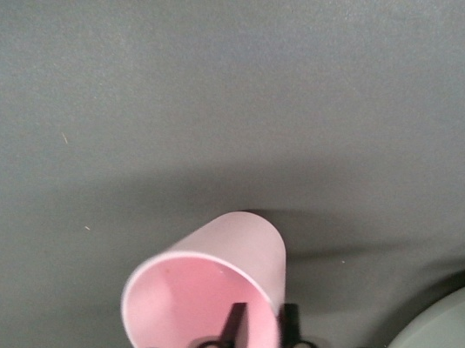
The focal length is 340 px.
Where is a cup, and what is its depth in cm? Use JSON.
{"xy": [216, 278], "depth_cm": 21.3}
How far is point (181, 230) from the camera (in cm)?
22.7
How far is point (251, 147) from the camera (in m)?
0.21
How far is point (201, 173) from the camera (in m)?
0.21
